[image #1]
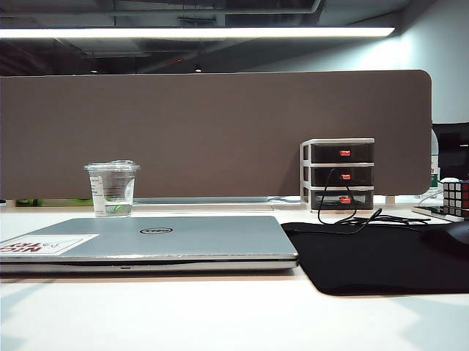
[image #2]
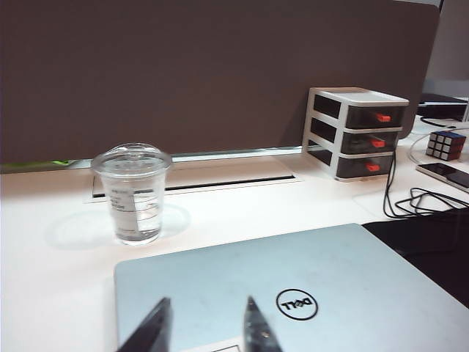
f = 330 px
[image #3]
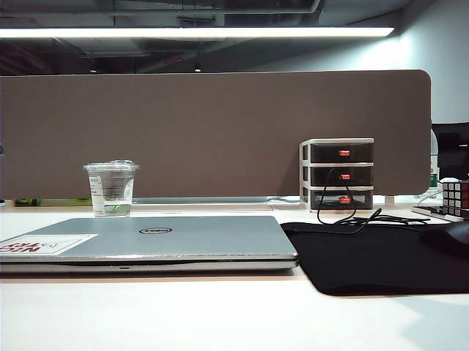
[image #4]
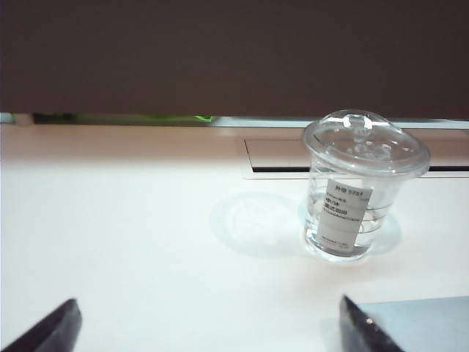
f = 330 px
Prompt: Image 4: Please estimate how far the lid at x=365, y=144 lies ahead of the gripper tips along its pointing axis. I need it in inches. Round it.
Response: 7

